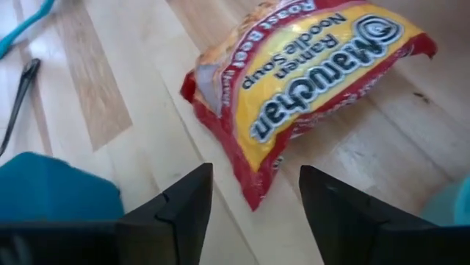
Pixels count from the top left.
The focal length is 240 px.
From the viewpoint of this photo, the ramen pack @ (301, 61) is 0.123 m away.
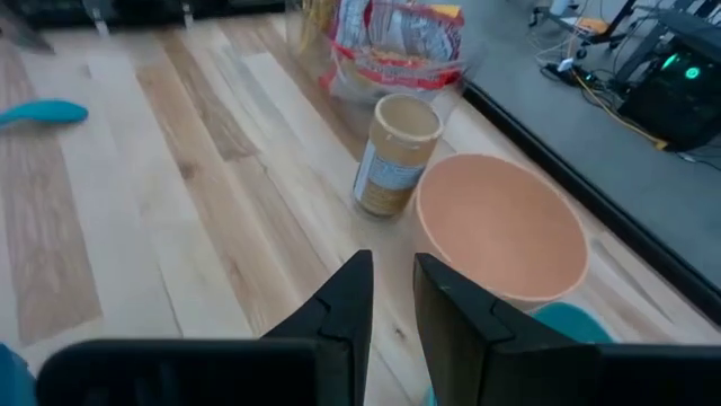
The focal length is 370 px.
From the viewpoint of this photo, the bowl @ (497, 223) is 0.365 m away.
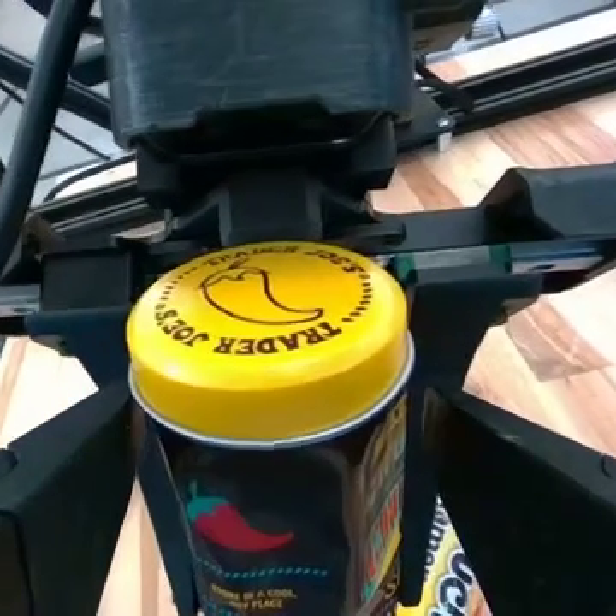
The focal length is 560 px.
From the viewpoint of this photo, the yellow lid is 0.087 m away.
